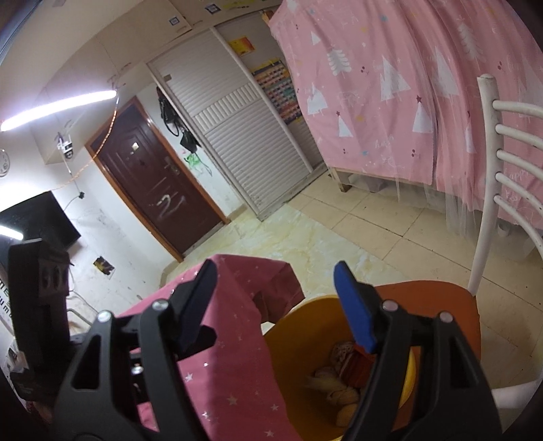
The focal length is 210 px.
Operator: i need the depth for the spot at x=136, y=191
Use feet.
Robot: Approx. 7.1 feet.
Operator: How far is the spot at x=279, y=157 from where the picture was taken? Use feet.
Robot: Approx. 6.6 feet.
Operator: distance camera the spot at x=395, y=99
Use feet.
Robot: Approx. 2.5 feet.
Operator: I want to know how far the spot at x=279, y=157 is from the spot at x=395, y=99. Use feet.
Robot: Approx. 4.4 feet.
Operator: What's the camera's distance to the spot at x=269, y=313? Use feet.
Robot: Approx. 1.5 feet.
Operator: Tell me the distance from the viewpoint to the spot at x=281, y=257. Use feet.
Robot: Approx. 4.9 feet.
